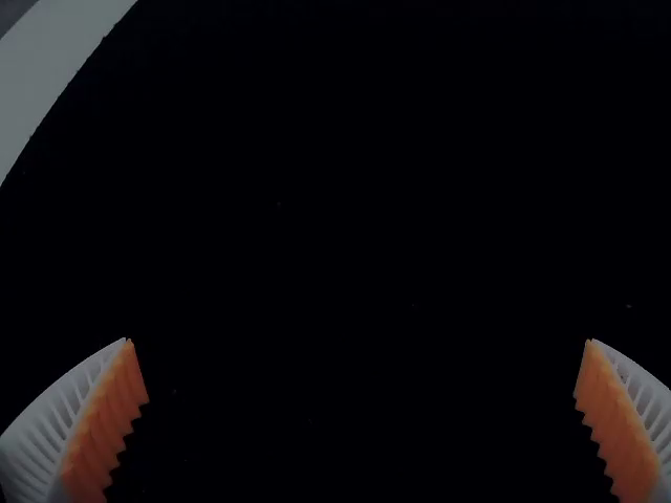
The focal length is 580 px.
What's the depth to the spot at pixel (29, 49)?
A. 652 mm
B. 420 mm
B
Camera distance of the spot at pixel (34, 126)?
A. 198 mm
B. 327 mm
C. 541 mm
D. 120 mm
B
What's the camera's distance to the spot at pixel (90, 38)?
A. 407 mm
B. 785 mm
A
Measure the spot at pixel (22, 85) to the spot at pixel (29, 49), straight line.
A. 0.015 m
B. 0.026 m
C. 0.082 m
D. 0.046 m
C
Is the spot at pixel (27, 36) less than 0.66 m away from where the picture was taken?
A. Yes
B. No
A
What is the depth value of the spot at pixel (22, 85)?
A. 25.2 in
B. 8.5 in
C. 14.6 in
C
